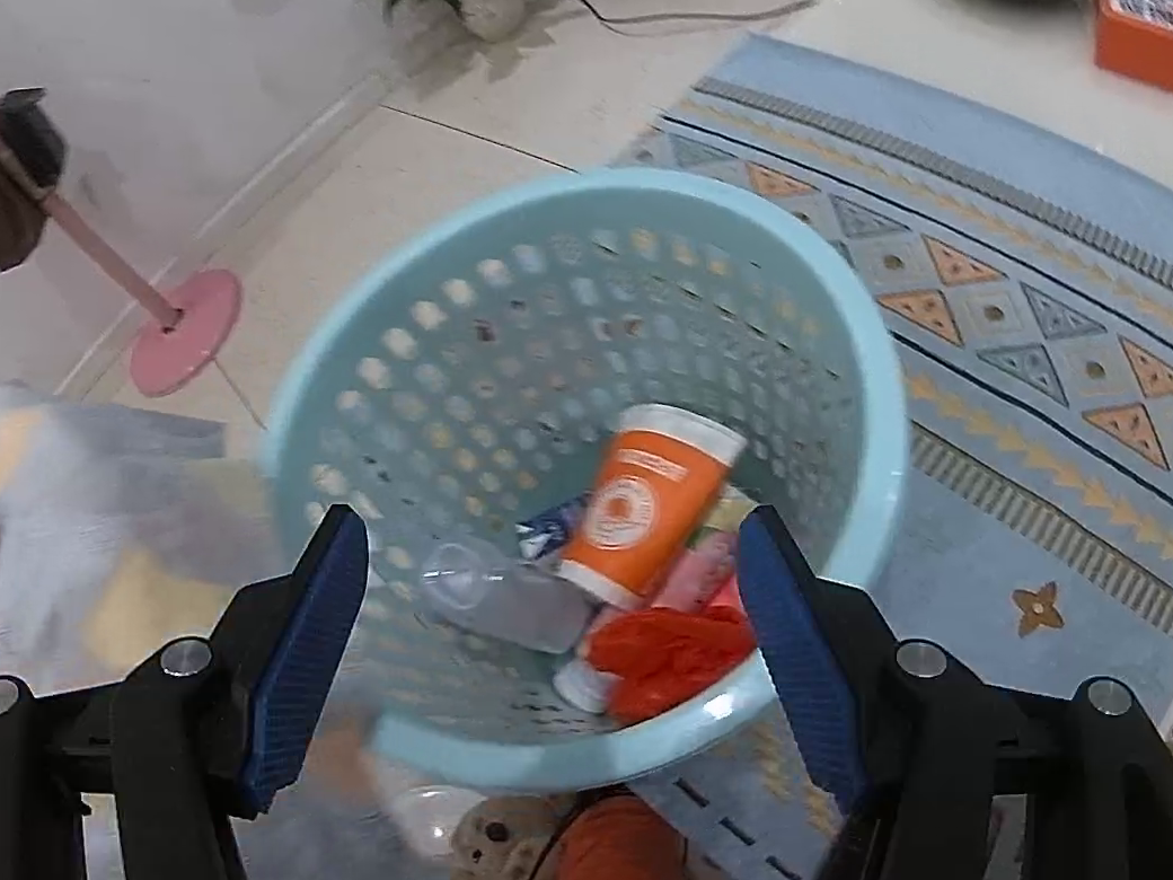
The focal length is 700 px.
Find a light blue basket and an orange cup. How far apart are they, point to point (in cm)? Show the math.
Light blue basket: at (455, 399), depth: about 38.7 cm
Orange cup: at (668, 462), depth: about 38.0 cm
Gap in the image plane: about 12.4 cm
Depth gap = 38.7 - 38.0 = 0.7 cm
Straight-line distance = sqrt(gap in the image plane^2 + depth gap^2) = sqrt(12.4^2 + 0.7^2) = 12.4 cm
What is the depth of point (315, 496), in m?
0.30
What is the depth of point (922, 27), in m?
0.70
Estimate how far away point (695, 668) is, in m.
0.34
